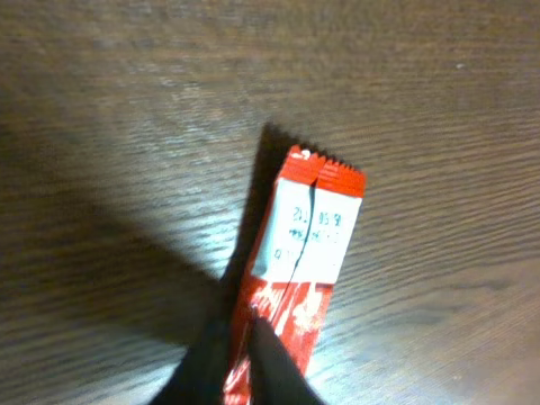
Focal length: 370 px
What depth would a depth sensor at the camera report for the surface at 152,118? No need to be exact.
It's about 0.07m away.

From where this photo was taken, how far away is the surface at 2,50? No need to be exact.
Estimated at 0.06m.

How far off is the surface at 471,314 from whoever took this picture? No need to be exact.
0.18m from the camera.

Any idea how far the surface at 2,50 is from the surface at 152,118? No need to be exact.
approx 0.03m

How far is the surface at 457,271 from where the picture was taken? No need to be exact.
About 0.16m from the camera.

The surface at 6,317 is how far from the camera? No need to be exact.
It's about 0.07m away.

